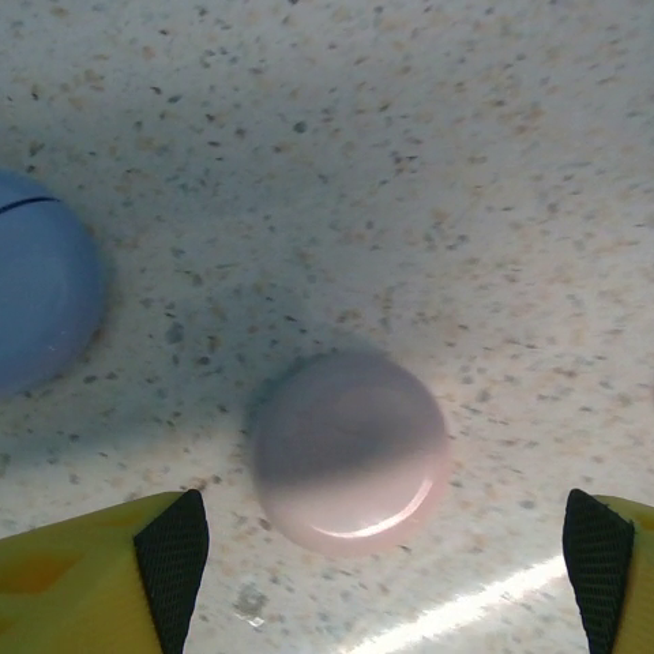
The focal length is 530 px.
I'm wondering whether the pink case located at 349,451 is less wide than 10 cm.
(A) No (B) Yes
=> B
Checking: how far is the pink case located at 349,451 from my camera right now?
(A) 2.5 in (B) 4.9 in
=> B
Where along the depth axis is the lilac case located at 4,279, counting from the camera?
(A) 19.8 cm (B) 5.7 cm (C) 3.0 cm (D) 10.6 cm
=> D
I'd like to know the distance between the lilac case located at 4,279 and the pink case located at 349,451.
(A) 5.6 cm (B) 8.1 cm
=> B
